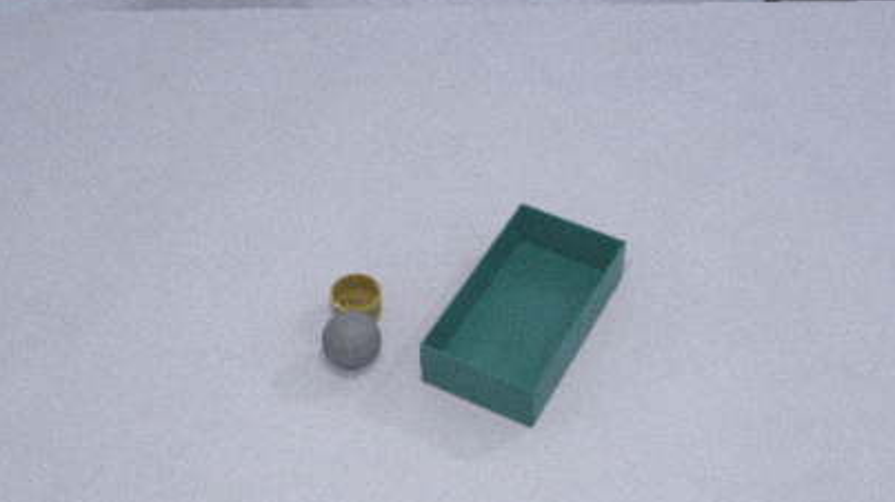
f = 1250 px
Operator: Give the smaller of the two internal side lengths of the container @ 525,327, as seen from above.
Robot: approx. 3.7 in
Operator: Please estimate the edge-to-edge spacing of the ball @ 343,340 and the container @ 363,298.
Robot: approx. 0.2 in
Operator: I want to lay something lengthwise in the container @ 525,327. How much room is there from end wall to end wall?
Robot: approx. 6.8 in
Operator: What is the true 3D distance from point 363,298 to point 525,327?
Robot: approx. 5.4 in
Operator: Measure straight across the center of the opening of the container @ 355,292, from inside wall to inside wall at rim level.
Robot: approx. 1.5 in
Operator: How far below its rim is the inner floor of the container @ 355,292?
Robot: approx. 0.7 in
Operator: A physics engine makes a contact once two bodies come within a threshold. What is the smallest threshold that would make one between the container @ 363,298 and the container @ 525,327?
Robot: approx. 2.4 in
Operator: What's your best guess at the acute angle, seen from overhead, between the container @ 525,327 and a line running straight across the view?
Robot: approx. 61°
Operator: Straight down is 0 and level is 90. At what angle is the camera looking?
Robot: approx. 43°
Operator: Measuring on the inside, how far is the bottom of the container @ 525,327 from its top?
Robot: approx. 1.7 in
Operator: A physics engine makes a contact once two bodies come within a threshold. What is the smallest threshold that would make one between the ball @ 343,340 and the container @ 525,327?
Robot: approx. 1.4 in
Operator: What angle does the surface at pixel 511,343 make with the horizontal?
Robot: approx. 0°
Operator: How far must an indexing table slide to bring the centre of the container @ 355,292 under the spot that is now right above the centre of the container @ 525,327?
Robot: approx. 5.5 in
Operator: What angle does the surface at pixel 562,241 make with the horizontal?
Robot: approx. 90°
